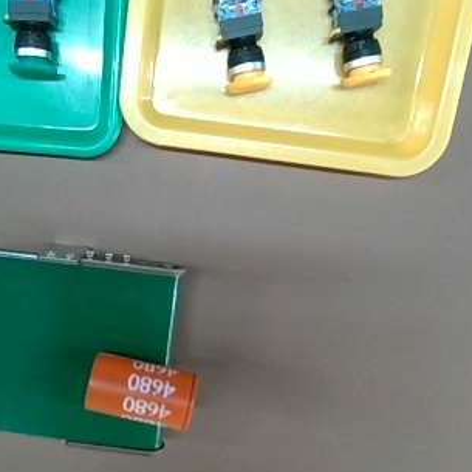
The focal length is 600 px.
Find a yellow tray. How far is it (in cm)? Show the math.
Location: (389, 129)
Edges: (129, 14), (469, 47)
Span in pixels = √((469 − 129)² + (47 − 14)²) = 342 px
Physical span ≈ 26.5 cm
Depth = focal length × physical span ÷ span in pixels = 600 × 26.5 ÷ 342 = 46.5 cm
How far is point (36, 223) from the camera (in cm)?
53.1
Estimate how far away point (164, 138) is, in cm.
48.6
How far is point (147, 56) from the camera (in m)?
0.484
